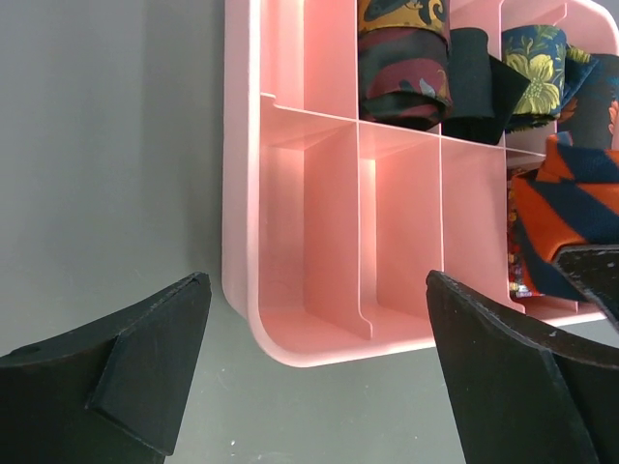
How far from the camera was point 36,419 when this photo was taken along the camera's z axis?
6.0cm

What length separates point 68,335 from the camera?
0.086 metres

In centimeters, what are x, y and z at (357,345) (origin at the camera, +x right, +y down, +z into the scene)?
(2.1, 5.1, 17.8)

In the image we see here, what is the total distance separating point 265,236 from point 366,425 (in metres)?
0.158

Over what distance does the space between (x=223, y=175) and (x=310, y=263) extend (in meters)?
0.080

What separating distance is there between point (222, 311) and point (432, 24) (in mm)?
201

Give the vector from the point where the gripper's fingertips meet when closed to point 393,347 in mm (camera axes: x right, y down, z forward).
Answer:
(39, 35, 34)

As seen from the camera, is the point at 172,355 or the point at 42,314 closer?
the point at 172,355

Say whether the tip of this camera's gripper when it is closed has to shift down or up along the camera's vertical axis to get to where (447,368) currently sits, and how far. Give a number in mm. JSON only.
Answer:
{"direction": "down", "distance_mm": 25}

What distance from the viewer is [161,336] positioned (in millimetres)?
104

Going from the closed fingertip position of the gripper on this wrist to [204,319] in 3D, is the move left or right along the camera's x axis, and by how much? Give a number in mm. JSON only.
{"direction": "left", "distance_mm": 42}

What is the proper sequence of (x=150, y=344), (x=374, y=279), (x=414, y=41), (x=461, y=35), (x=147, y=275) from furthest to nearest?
(x=374, y=279)
(x=461, y=35)
(x=147, y=275)
(x=414, y=41)
(x=150, y=344)

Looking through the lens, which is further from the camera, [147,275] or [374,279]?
[374,279]

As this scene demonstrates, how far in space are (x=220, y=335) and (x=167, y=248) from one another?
0.062 meters

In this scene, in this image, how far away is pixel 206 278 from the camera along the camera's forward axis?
0.483ft

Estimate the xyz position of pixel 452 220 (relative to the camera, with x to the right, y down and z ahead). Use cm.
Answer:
(9.7, -1.1, 25.9)

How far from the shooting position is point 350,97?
204mm

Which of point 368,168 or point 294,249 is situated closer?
point 294,249

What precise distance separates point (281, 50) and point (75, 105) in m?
0.131

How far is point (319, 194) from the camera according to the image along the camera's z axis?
23.9 cm

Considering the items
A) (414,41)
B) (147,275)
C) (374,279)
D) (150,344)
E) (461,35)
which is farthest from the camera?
(374,279)

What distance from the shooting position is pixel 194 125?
0.230 metres

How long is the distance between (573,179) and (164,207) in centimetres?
22.2

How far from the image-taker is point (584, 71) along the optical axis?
0.261 meters

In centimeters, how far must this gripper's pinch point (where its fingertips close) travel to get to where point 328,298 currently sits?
8.0

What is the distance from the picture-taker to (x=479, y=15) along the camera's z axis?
26.7cm

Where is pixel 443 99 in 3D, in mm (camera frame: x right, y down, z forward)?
(69, -73, 195)
